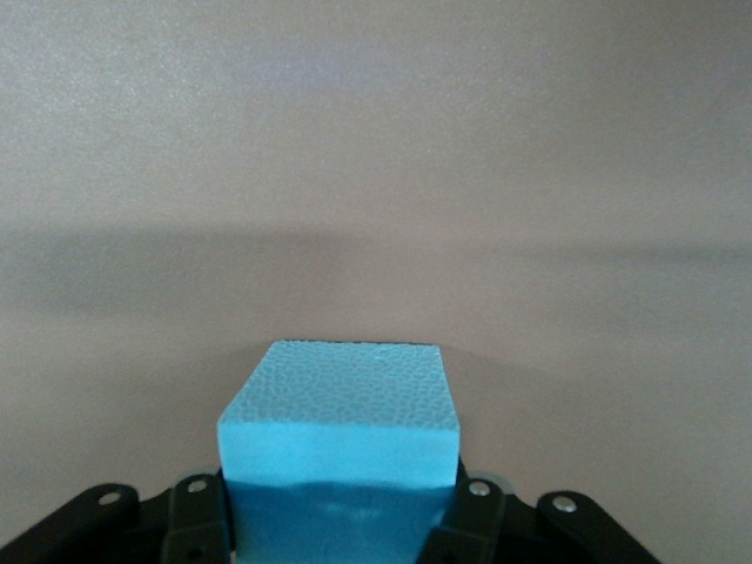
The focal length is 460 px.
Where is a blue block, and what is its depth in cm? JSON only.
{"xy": [341, 431], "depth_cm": 10.6}
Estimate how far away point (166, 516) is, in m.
0.11
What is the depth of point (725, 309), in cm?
15.8
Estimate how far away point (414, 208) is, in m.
0.15
